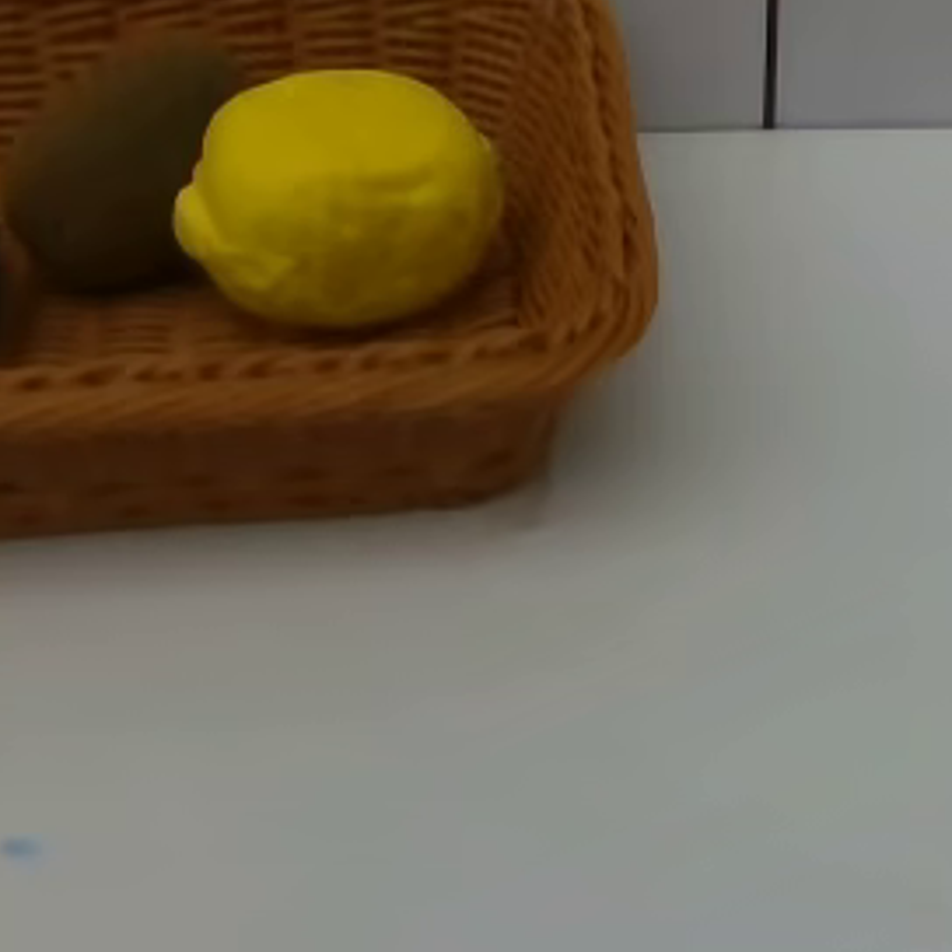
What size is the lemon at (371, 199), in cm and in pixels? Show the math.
Real size ≈ 8.3 cm
Edge pixels: (180, 199), (498, 199)
Apparent size = 498 - 180 = 318 px
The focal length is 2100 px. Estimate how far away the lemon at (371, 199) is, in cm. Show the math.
Distance from the camera = focal length · real size / apparent size = 2100 · 8.3 / 318 = 54.8 cm
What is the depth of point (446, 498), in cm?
55.0
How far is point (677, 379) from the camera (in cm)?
59.1
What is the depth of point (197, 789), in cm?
49.0
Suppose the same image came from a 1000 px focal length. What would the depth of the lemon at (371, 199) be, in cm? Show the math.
Distance from the camera = focal length · real size / apparent size = 1000 · 8.3 / 318 = 26.1 cm
